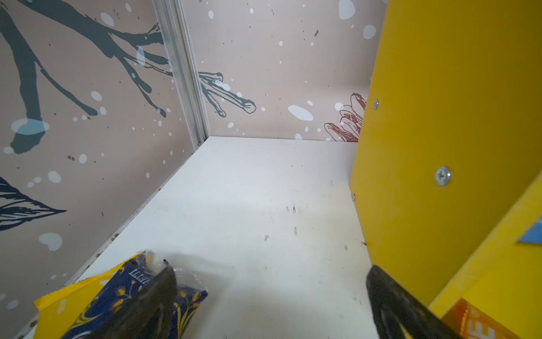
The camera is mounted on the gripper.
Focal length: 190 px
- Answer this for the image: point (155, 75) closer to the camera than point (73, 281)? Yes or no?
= No.
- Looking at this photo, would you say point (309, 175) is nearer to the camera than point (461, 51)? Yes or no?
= No.
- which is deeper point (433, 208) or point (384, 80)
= point (384, 80)
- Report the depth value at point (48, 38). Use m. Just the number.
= 0.230
